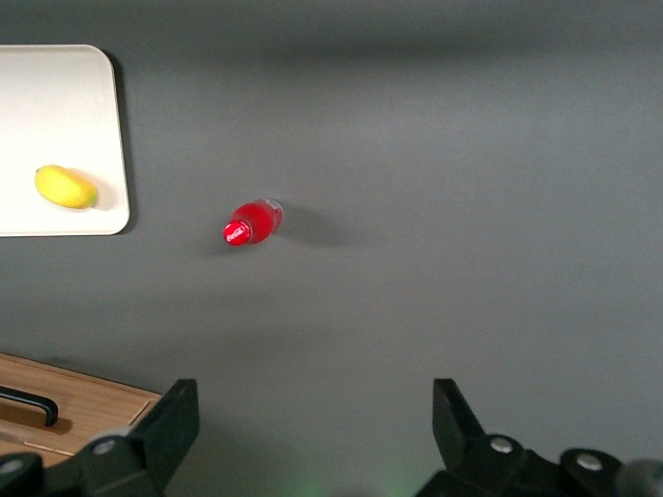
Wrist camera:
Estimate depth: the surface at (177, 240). 0.612 m.
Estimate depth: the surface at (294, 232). 0.615 m.
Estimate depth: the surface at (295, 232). 0.615 m.
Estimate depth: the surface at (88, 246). 0.610 m.
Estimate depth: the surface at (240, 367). 0.651 m.
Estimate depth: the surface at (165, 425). 0.114 m.
